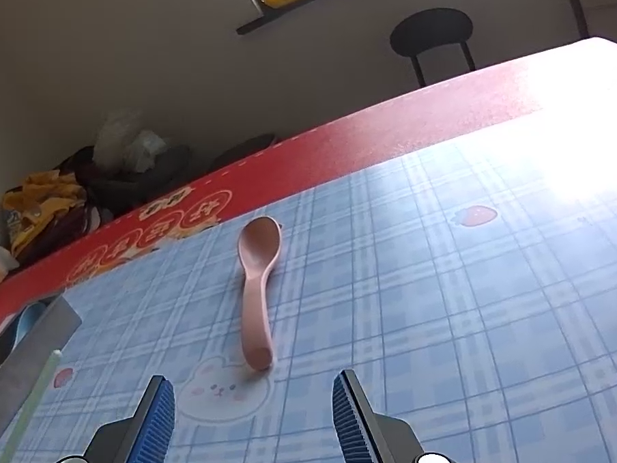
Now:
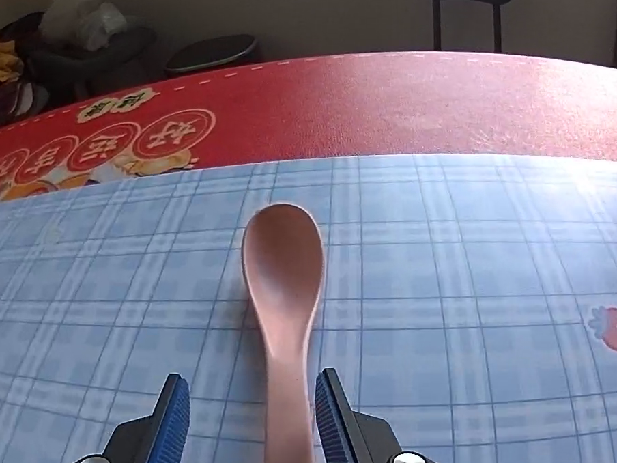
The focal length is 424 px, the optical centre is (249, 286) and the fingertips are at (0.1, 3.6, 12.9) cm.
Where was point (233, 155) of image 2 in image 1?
[245, 207]
